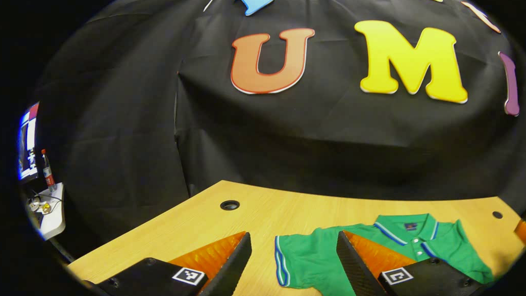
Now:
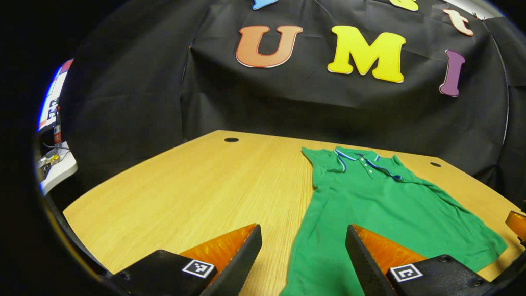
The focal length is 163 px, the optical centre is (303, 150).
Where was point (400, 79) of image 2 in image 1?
[463, 98]
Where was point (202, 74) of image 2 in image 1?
[199, 106]
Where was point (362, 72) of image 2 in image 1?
[412, 90]
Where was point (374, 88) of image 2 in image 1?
[430, 114]
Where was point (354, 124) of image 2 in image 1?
[406, 172]
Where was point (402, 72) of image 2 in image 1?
[464, 86]
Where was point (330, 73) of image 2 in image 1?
[365, 94]
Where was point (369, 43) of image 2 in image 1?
[412, 43]
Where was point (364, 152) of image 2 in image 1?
[418, 218]
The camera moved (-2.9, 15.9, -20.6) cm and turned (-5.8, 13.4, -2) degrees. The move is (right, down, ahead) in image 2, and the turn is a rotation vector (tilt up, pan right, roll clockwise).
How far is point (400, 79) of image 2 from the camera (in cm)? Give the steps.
Same point in image 1: (463, 98)
Lens distortion: too large to triangulate
Depth ≈ 56.9 cm
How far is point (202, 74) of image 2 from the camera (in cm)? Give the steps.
Same point in image 1: (199, 106)
Lens distortion: too large to triangulate
Depth ≈ 61.2 cm
